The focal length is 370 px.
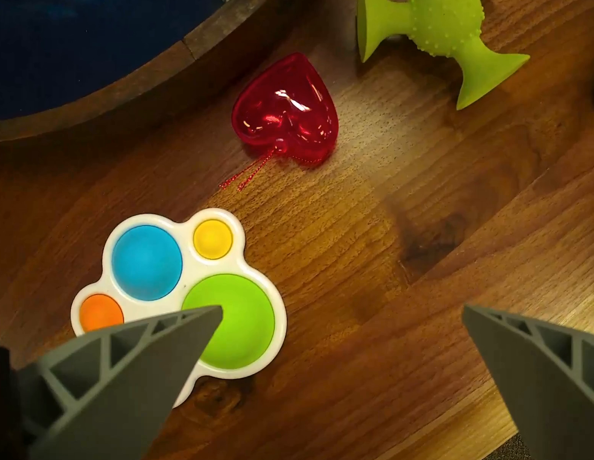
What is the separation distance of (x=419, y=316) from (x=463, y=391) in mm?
60

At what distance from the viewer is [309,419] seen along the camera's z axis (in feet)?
0.790

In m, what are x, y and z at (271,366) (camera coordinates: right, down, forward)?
(-0.017, 0.089, 0.242)

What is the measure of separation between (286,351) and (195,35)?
0.196 meters

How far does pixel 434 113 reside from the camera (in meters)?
0.227

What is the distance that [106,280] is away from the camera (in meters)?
0.244

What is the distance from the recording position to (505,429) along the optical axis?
0.228 meters

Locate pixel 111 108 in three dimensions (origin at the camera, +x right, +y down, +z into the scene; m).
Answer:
(-0.101, -0.065, 0.197)

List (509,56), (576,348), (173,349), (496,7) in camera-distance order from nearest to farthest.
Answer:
(576,348) → (173,349) → (509,56) → (496,7)

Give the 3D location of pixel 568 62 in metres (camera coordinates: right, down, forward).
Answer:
(0.188, -0.117, 0.216)

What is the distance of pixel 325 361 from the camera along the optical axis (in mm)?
239

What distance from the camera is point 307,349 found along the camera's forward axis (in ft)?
0.786

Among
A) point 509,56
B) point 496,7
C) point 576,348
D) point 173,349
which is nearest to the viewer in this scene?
point 576,348

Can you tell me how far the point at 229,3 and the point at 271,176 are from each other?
10.3 cm

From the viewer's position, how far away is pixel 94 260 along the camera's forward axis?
0.825 ft

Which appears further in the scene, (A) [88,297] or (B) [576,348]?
(A) [88,297]

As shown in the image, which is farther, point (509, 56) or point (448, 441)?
point (448, 441)

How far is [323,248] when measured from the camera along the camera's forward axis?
23.7cm

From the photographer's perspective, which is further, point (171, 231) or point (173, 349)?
point (171, 231)

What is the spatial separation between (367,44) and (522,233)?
0.512ft

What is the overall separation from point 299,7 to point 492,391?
0.930 ft

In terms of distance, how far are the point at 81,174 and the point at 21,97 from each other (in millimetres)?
70

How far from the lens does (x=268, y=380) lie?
0.242 meters
